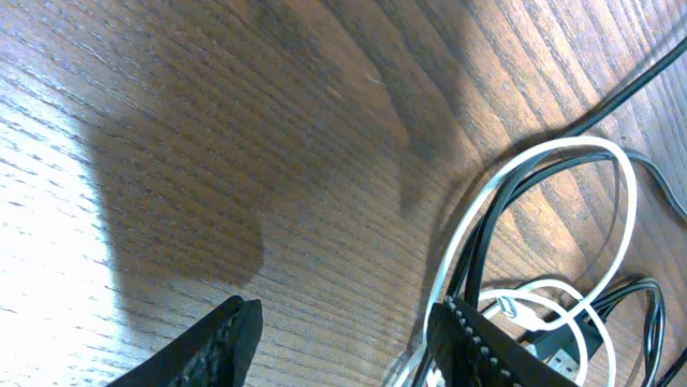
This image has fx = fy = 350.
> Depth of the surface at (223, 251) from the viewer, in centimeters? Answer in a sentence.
The range from the camera to the surface at (223, 251) is 10.0 cm.
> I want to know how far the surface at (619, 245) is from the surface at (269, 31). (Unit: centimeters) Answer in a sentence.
Taking depth into account, the surface at (619, 245) and the surface at (269, 31) are 20.9 cm apart.
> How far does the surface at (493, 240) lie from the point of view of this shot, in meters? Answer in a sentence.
Looking through the camera, the surface at (493, 240) is about 0.145 m away.
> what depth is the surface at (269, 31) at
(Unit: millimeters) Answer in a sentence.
The camera is separated from the surface at (269, 31) by 88 mm.
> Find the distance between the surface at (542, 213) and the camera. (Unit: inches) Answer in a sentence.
The surface at (542, 213) is at a depth of 6.0 in.
